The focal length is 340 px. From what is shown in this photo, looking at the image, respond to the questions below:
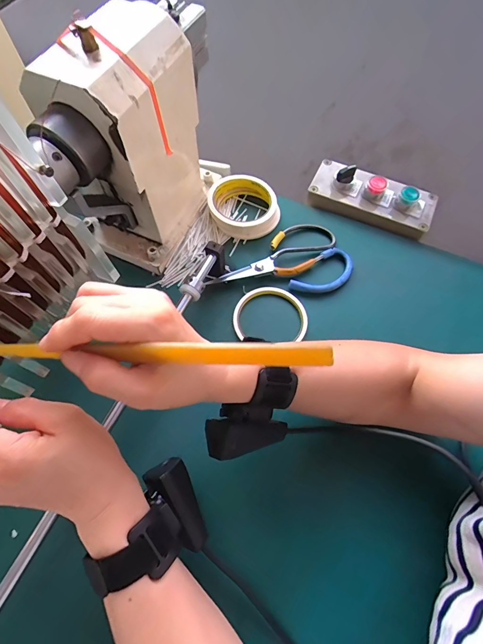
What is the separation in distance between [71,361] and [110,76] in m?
0.24

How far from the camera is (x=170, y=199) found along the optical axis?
416 mm

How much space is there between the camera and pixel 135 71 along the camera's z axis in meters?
0.29

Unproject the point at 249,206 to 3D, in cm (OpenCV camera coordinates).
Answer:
(1.2, -17.1, 49.9)

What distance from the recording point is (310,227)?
0.48m

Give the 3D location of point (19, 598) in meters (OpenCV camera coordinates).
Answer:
(-0.206, 0.256, 0.313)

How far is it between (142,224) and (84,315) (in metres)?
0.27

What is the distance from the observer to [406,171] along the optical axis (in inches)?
39.71

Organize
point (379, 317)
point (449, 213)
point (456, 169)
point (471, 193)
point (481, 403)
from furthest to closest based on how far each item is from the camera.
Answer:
point (449, 213), point (471, 193), point (456, 169), point (379, 317), point (481, 403)

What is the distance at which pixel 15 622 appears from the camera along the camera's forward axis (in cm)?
30.4

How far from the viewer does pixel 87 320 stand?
0.18m

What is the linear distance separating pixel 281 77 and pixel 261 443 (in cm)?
104.7

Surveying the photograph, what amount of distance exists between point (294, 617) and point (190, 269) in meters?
0.38

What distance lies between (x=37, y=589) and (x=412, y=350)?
42.4cm

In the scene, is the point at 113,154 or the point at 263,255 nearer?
the point at 113,154

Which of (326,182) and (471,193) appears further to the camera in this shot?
(471,193)

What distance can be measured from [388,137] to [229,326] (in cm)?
80.3

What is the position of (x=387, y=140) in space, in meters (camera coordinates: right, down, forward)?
(0.386, -0.481, 0.892)

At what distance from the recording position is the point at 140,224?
0.42m

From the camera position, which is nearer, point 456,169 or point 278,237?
point 278,237

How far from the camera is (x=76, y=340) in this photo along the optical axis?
0.615 ft

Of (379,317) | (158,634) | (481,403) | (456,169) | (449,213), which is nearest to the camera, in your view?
(158,634)

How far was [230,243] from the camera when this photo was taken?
46.8 cm
